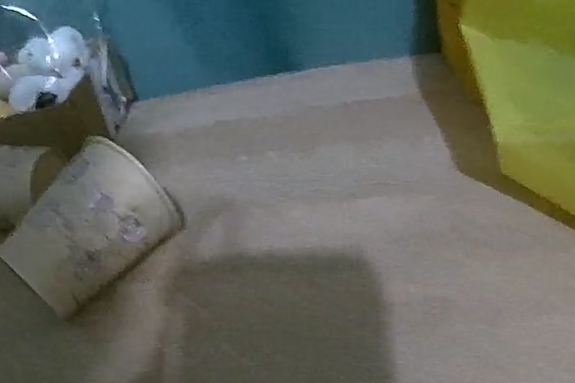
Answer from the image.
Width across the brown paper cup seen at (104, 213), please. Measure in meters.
0.082 metres
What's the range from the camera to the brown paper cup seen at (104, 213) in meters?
0.248 metres
